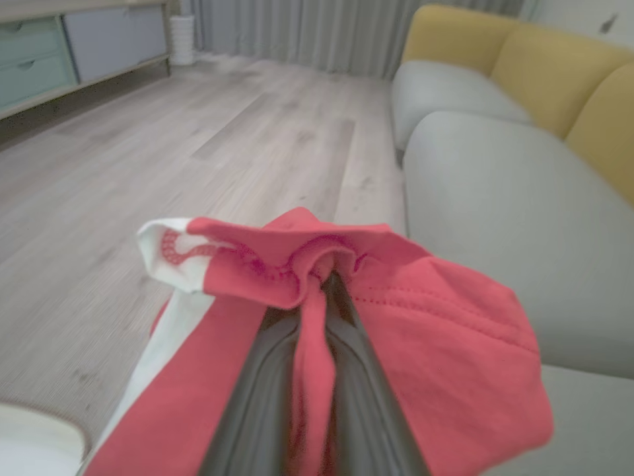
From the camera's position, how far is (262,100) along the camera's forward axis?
7.464 feet

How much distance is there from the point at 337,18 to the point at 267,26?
0.669 meters

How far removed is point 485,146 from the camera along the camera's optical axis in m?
1.037

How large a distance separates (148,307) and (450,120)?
1.200 metres

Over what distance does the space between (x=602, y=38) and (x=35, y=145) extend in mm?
2865

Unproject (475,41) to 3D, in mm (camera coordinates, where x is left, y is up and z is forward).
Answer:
(-1058, 1317, 2203)

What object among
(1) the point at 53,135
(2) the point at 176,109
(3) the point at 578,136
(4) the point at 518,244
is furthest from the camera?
(2) the point at 176,109

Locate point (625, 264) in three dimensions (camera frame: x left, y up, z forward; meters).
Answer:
(-0.601, -0.052, 0.618)

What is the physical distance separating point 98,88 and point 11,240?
157.3cm

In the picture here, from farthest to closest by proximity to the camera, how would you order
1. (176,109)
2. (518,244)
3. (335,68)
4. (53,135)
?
1. (335,68)
2. (176,109)
3. (53,135)
4. (518,244)

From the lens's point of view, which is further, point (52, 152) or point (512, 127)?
point (52, 152)

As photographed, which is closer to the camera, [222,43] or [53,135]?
[53,135]

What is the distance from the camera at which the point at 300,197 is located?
1351 millimetres

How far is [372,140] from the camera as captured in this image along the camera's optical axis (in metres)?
1.924

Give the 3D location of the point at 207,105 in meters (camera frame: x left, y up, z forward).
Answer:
(0.697, 0.839, 2.063)

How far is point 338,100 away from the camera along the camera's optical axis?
8.156 feet

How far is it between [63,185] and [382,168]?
1.389 metres

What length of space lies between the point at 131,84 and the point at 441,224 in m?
2.380

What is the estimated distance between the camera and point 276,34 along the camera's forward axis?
3.151 m

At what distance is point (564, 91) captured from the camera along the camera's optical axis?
1.402 meters

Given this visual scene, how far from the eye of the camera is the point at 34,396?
0.621 metres

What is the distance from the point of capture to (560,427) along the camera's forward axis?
13.35 inches
